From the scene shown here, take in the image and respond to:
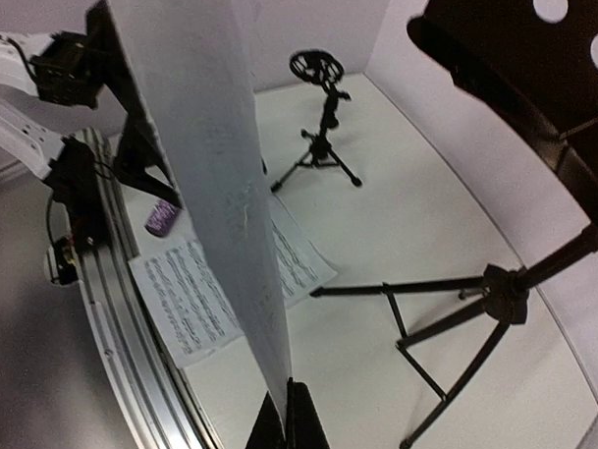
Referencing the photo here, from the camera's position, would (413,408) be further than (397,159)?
No

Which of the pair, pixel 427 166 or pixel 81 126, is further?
pixel 427 166

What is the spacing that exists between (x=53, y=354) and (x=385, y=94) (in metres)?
0.977

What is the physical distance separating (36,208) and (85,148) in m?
0.211

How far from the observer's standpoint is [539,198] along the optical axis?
592mm

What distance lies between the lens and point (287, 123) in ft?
2.436

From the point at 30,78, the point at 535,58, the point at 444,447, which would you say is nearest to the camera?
the point at 535,58

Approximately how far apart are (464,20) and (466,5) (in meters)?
0.010

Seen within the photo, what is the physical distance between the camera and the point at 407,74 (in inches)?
31.25

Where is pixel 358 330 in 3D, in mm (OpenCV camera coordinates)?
(99, 173, 529)

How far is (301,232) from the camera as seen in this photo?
0.604 m

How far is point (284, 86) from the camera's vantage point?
0.813 metres

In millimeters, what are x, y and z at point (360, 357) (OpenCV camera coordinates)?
(100, 211, 506)

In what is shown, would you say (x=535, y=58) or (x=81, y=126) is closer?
(x=535, y=58)

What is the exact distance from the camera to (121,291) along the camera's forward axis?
0.484 meters

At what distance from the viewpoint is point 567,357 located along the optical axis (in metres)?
0.553

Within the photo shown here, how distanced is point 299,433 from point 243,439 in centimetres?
44.3

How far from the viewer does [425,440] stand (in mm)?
446

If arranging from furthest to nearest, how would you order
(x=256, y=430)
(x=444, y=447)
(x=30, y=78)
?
(x=444, y=447)
(x=30, y=78)
(x=256, y=430)

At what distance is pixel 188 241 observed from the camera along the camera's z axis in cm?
55.9

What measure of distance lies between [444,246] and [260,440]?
654 mm

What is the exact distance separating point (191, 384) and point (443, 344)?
42.5 cm

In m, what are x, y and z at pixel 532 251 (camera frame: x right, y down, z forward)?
(0.534, 0.059, 0.643)
